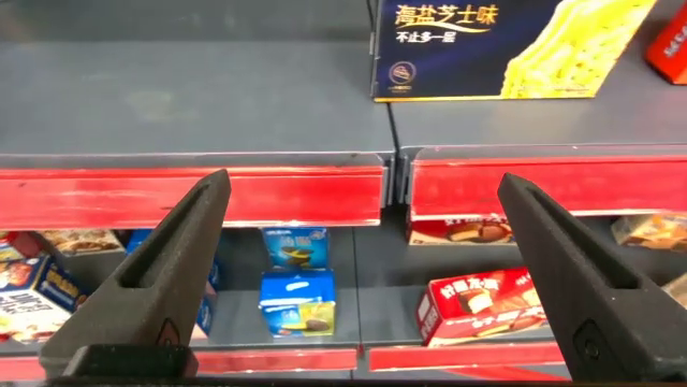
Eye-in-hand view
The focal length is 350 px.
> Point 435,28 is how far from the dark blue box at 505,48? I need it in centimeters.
5.2
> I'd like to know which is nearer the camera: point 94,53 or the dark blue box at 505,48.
dark blue box at 505,48
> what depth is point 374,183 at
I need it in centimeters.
23.0
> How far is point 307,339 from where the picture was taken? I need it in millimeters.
569
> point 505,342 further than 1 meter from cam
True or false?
false
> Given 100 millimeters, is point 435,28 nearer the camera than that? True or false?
false
